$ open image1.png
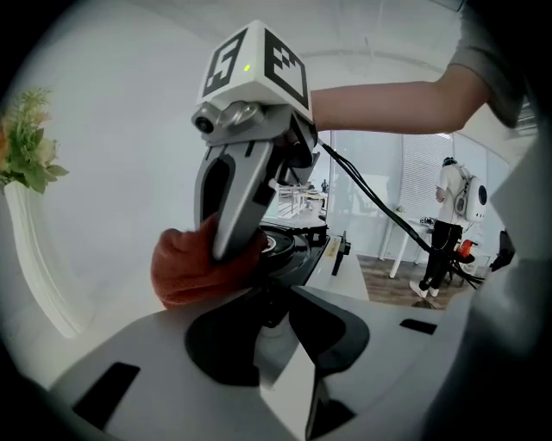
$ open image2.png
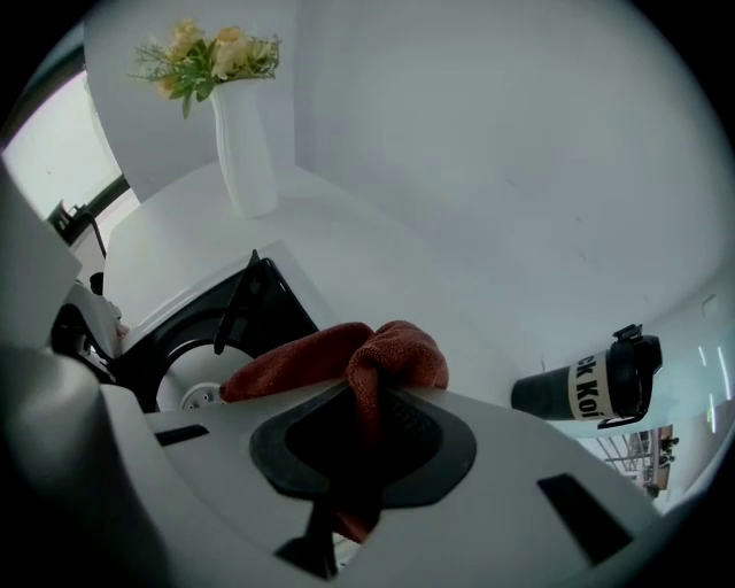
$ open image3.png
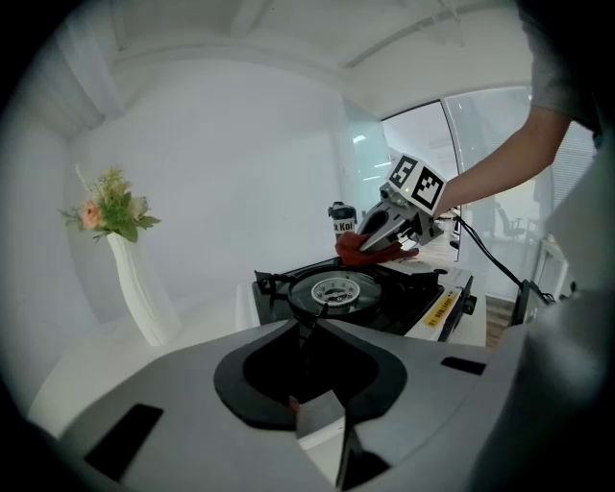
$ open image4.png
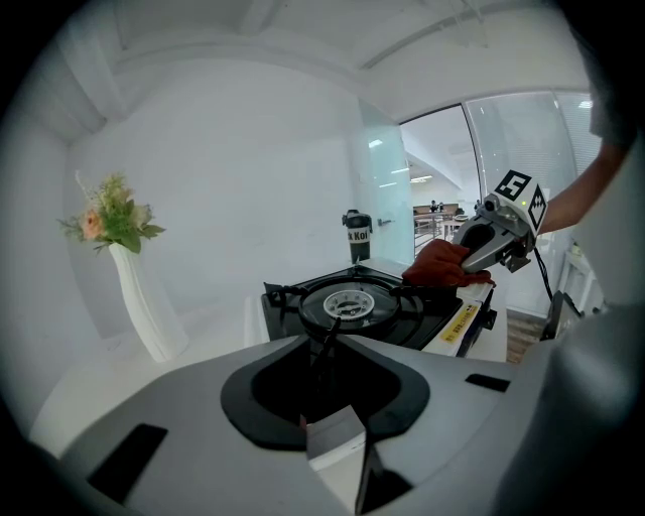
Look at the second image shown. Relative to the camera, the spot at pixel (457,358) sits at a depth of 23.2 cm.
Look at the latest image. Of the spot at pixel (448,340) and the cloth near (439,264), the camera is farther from the cloth near (439,264).
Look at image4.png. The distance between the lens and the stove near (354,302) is 20.4 cm.
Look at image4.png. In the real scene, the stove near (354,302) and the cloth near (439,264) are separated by 14.2 cm, point to point.
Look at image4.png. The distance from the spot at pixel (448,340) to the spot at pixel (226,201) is 104.4 cm.
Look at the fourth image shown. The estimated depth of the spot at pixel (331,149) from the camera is 110.2 cm.
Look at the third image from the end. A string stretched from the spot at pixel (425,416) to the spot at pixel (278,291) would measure 14.2 cm.
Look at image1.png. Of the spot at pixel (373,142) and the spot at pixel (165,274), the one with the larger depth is the spot at pixel (373,142).
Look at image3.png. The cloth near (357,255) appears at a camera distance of 26.0 cm.
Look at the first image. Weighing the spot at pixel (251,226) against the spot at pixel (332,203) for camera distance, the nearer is the spot at pixel (251,226).
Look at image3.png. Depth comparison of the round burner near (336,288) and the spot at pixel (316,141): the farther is the spot at pixel (316,141).
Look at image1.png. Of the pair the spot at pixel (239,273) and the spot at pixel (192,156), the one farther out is the spot at pixel (192,156).
